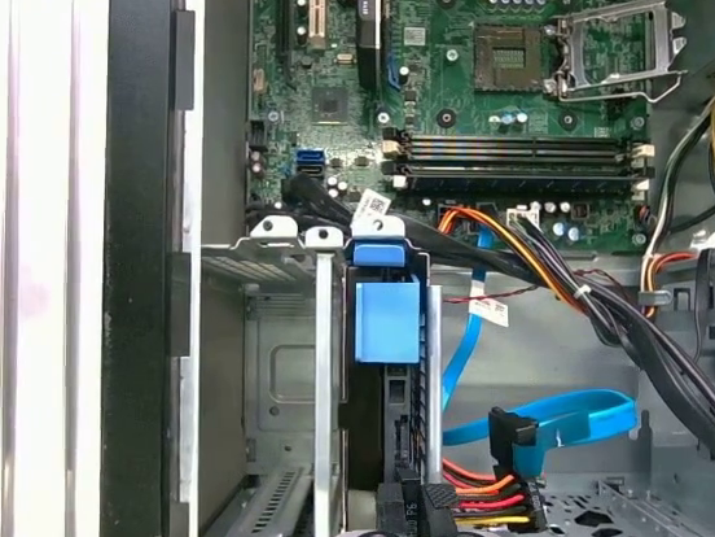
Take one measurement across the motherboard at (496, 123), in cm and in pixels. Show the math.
Physical size ~ 24.1 cm
Opposite edges: (249, 123), (646, 123)
Size in the image = 646 - 249 = 397 px
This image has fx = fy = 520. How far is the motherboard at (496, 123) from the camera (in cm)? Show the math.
Distance = focal length * physical size / size in the image = 520 * 24.1 / 397 = 31.6 cm
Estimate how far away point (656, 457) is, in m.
0.31
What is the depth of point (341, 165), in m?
0.31
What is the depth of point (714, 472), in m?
0.26
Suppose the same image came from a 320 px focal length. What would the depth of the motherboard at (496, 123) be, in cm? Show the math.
Distance = focal length * physical size / size in the image = 320 * 24.1 / 397 = 19.4 cm
